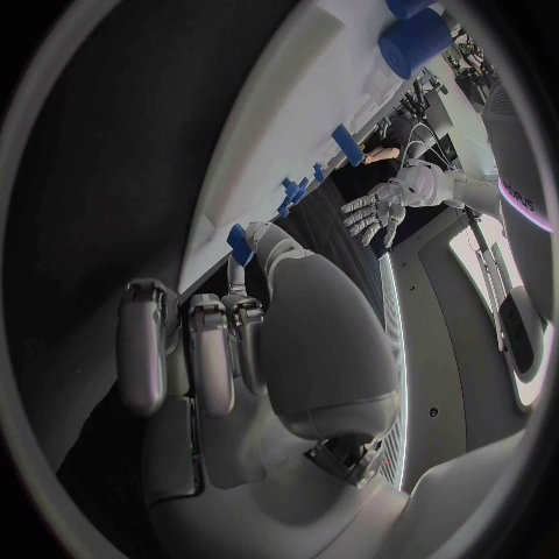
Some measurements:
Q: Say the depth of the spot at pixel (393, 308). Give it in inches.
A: Roughly 78 inches
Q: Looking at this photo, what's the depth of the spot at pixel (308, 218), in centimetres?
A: Roughly 122 centimetres
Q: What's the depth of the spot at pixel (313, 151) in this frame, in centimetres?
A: Roughly 14 centimetres
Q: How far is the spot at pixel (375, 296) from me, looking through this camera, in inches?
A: Roughly 79 inches
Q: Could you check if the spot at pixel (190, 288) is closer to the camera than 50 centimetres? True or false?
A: True
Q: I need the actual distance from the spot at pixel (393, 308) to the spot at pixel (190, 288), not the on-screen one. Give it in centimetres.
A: Roughly 263 centimetres
